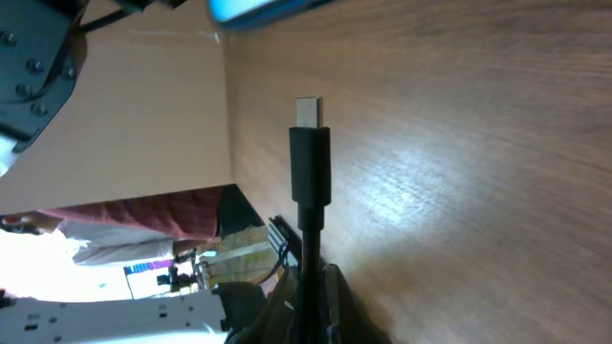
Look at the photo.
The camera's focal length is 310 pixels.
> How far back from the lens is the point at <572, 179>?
I'd estimate 6.6 in.
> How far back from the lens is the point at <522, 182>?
I'd estimate 7.5 in.
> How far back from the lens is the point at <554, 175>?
I'd estimate 6.9 in.
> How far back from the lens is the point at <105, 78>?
I'd estimate 29.0 in.
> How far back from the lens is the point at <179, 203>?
I'd estimate 39.7 in.
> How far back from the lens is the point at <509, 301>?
I'd estimate 8.3 in.
